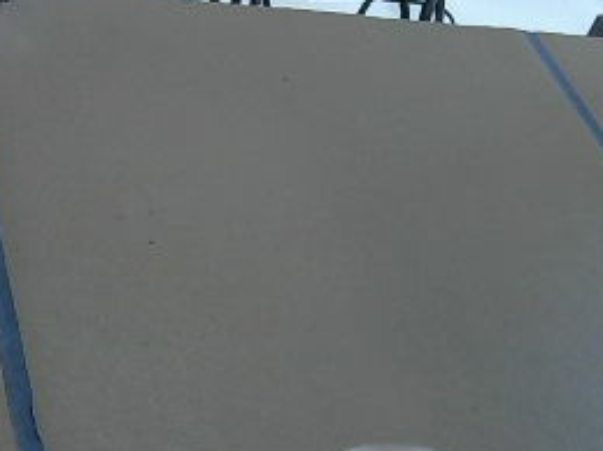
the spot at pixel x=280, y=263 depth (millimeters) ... 534
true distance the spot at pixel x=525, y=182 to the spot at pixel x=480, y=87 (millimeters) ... 95
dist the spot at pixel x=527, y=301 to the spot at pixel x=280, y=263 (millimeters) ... 135
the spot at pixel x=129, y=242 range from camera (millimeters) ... 512
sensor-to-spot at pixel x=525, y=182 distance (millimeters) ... 649
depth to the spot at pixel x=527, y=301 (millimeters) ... 568
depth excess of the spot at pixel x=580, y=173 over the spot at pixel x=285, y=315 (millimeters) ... 169
